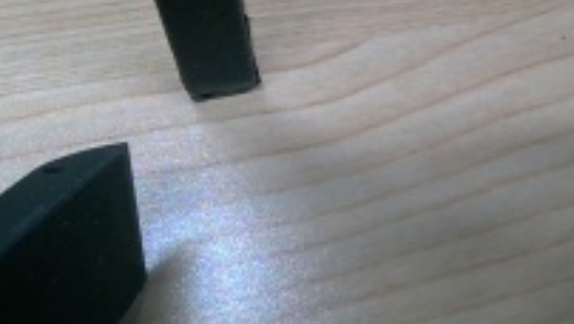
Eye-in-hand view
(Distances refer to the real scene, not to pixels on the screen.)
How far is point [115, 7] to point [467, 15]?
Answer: 9.6 cm
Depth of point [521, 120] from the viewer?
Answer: 14.5 cm
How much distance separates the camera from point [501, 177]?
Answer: 14.1 cm
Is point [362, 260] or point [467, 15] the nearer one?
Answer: point [362, 260]
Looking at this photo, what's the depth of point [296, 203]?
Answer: 14.4 cm
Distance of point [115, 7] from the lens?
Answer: 17.3 cm
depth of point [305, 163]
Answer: 14.7 cm
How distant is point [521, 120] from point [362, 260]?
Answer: 5.2 cm
